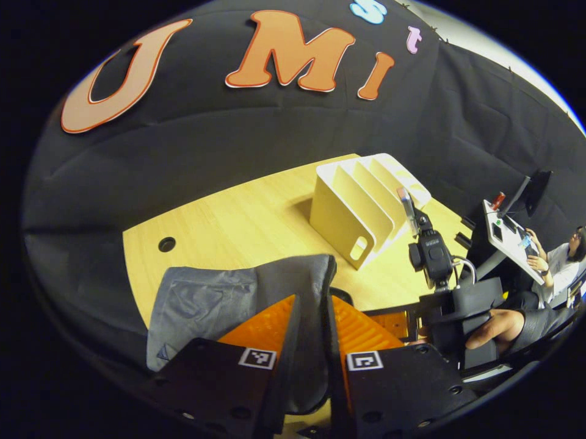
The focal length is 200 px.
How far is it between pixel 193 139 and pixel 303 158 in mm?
454

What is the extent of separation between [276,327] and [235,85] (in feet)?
1.722

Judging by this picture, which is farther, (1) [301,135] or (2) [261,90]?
(1) [301,135]

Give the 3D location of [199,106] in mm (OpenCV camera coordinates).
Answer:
(-236, -310, 358)

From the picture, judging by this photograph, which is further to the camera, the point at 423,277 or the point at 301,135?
the point at 301,135

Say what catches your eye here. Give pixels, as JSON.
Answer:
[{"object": "monitor", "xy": [530, 192]}]

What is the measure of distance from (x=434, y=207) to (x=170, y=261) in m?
0.978

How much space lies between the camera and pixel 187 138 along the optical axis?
0.418 m

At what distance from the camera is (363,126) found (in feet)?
2.466

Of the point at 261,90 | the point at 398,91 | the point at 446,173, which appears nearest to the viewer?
the point at 261,90

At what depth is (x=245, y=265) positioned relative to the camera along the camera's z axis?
45.9 centimetres

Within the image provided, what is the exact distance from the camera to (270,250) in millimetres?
500

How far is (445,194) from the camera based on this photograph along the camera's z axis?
98.7 cm

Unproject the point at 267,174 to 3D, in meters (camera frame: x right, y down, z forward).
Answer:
(-0.102, -0.198, 0.729)

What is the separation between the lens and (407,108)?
66.8cm

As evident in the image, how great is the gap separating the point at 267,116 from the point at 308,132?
0.652ft

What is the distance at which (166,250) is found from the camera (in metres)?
0.458

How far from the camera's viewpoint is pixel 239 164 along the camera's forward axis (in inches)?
24.10
